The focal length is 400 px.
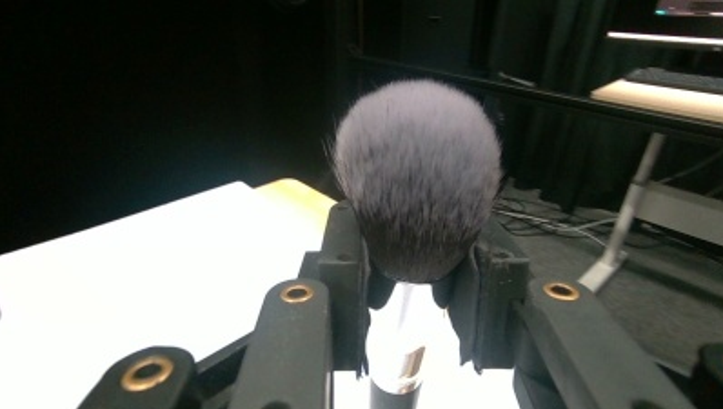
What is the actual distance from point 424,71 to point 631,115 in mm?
582

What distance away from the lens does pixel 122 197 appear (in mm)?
1168

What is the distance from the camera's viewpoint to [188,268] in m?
0.48

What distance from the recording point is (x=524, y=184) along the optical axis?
2.11 m

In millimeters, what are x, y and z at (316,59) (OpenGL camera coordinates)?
(-164, 537, -1461)

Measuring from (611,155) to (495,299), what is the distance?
6.707ft

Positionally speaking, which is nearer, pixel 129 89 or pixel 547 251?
pixel 129 89

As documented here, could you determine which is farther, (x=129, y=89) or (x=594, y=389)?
(x=129, y=89)

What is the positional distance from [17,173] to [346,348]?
123.7 centimetres

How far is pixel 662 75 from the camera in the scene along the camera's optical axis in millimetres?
1174

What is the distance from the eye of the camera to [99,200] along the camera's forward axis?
1.13 meters

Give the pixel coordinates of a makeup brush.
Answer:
[413,180]

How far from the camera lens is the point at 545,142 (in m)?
1.96

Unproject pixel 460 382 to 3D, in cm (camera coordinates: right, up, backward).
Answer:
(8.8, -15.8, -34.7)

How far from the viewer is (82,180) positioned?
3.548 ft

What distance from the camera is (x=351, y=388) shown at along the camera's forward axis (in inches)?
13.40

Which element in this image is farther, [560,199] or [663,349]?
[560,199]

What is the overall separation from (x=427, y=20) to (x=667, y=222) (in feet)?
3.69
